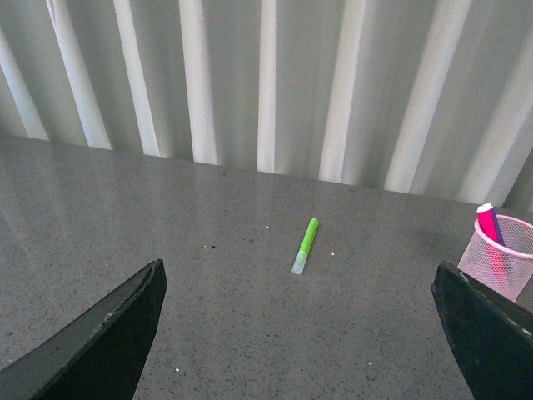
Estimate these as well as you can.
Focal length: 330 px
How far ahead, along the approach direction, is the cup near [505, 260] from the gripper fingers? 24 centimeters
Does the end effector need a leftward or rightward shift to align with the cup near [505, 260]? Right
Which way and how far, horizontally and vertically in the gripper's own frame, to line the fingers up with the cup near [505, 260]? 29 centimeters to the right; 20 centimeters down
